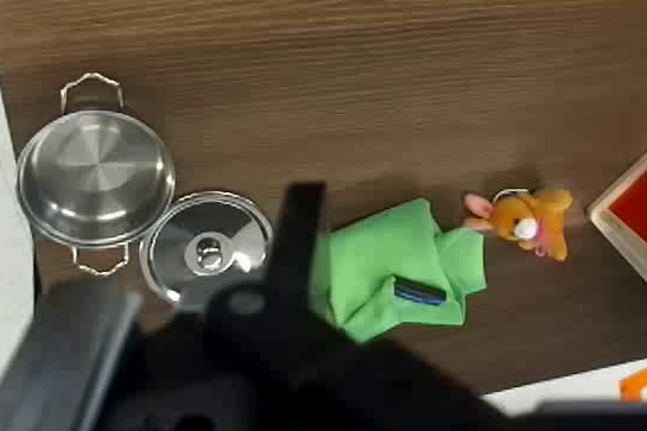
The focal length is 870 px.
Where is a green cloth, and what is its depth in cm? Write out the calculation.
Location: (392, 246)
Opposite edges: (386, 210), (405, 322)
Size in pixels = sqrt((405 - 386)**2 + (322 - 210)**2) = 114 px
True size ~ 8.9 cm
Depth = focal length * true size / size in pixels = 870 * 8.9 / 114 = 67.9 cm
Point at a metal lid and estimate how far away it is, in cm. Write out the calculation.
Location: (208, 240)
Opposite edges: (144, 271), (262, 212)
Size in pixels = sqrt((262 - 144)**2 + (271 - 212)**2) = 132 px
True size ~ 9.6 cm
Depth = focal length * true size / size in pixels = 870 * 9.6 / 132 = 63.3 cm
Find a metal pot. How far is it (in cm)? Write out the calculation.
Location: (92, 165)
Opposite edges: (37, 133), (158, 218)
Size in pixels = sqrt((158 - 37)**2 + (218 - 133)**2) = 148 px
True size ~ 10.0 cm
Depth = focal length * true size / size in pixels = 870 * 10.0 / 148 = 58.8 cm
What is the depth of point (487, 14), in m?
0.647
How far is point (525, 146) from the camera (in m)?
0.692
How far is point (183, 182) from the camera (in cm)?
62.7
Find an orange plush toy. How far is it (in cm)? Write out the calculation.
Location: (524, 216)
Opposite edges: (473, 217), (563, 225)
Size in pixels = sqrt((563 - 473)**2 + (225 - 217)**2) = 90 px
True size ~ 7.1 cm
Depth = focal length * true size / size in pixels = 870 * 7.1 / 90 = 68.6 cm
